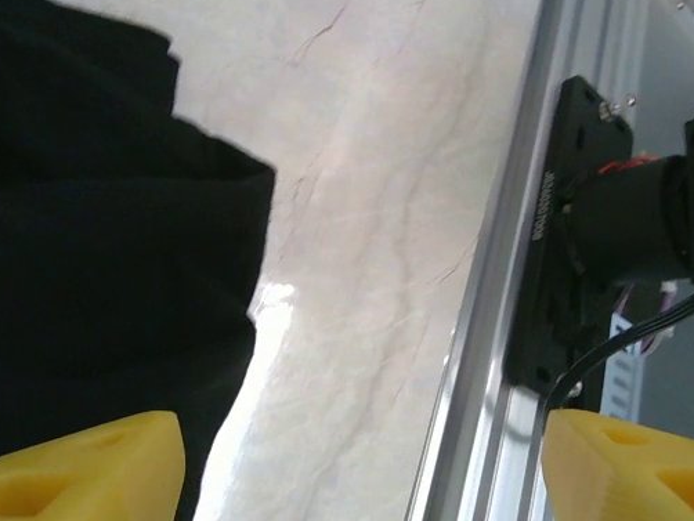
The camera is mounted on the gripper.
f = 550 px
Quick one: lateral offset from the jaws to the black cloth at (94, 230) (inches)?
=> Looks like 3.1 inches to the left.
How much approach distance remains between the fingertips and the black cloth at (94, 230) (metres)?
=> About 0.075 metres, forward only.
